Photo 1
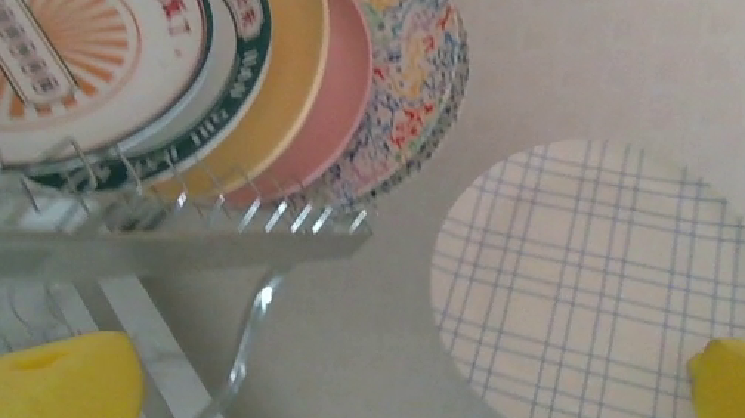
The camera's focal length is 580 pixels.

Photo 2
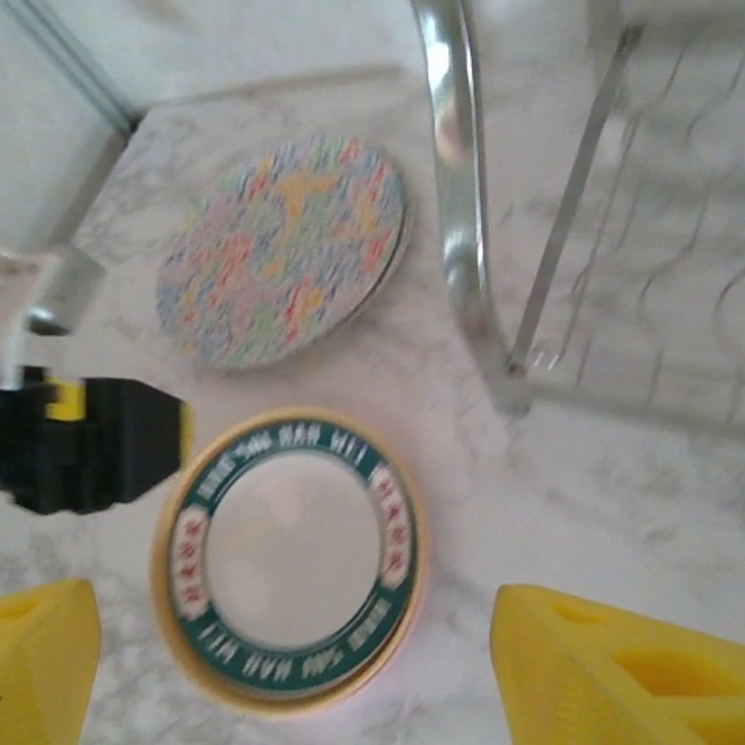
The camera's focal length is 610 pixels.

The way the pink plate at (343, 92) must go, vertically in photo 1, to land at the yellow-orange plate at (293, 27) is up.
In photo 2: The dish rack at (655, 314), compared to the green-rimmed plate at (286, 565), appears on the right side in the image.
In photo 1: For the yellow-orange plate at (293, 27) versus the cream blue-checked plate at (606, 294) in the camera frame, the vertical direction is up.
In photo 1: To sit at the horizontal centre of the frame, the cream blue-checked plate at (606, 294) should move left.
